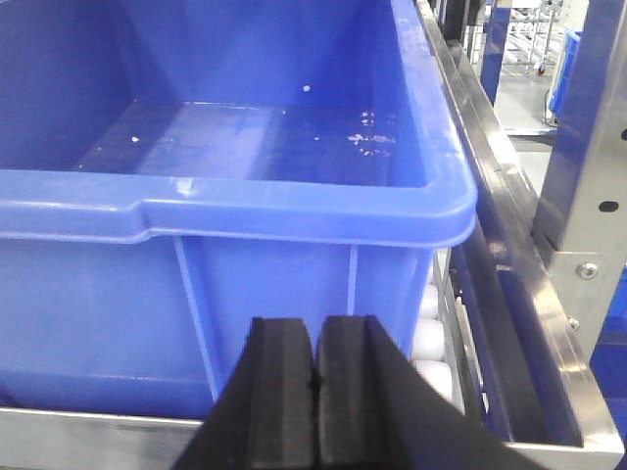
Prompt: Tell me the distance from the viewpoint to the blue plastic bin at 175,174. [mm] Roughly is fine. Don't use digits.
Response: Four hundred ninety-seven millimetres

